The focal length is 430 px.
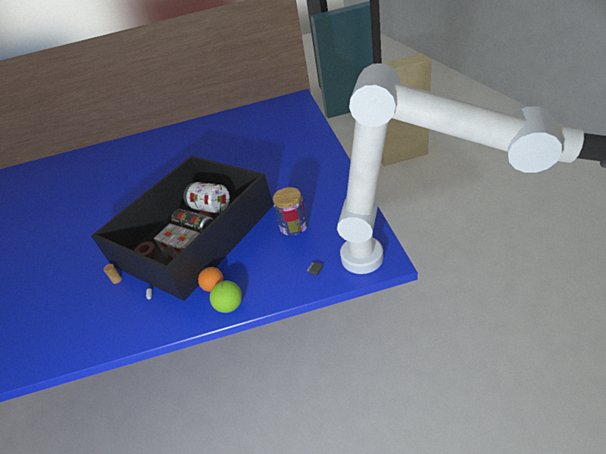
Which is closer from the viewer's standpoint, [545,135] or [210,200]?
[545,135]

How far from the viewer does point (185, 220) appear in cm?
121.7

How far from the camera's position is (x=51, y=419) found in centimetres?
195.9

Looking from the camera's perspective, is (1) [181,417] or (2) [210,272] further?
(1) [181,417]

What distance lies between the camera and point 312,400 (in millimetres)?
1821

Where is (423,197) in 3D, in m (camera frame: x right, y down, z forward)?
(0.745, -0.186, 2.660)

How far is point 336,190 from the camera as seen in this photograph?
1316 millimetres

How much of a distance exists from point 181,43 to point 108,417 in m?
1.632

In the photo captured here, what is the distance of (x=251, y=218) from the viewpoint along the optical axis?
1232 millimetres

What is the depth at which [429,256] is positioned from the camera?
2297mm

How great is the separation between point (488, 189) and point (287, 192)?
1.874 m

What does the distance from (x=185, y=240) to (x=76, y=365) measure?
0.383 meters

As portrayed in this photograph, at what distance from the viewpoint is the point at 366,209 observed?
3.081 feet

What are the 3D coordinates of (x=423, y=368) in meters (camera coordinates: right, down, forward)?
(0.520, 0.608, 1.846)

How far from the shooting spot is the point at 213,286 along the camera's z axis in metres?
1.061

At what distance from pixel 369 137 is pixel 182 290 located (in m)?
0.597

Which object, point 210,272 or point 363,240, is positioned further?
point 210,272

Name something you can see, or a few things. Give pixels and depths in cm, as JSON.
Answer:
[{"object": "cylinder", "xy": [113, 273], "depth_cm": 115.1}, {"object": "can", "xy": [190, 220], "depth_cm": 120.5}, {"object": "jar", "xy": [207, 197], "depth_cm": 120.2}]
